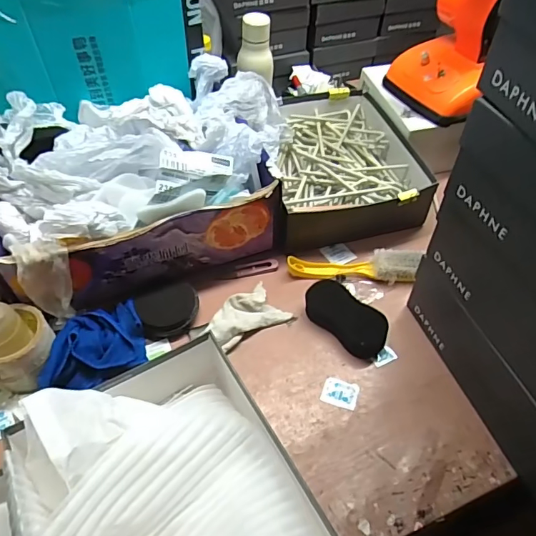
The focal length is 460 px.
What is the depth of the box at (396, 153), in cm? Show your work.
Edges: (352, 91), (352, 241)
Real size ≈ 26.7 cm
Apparent size = 241 - 91 = 150 px
Depth = focal length * real size / apparent size = 460 * 26.7 / 150 = 81.9 cm
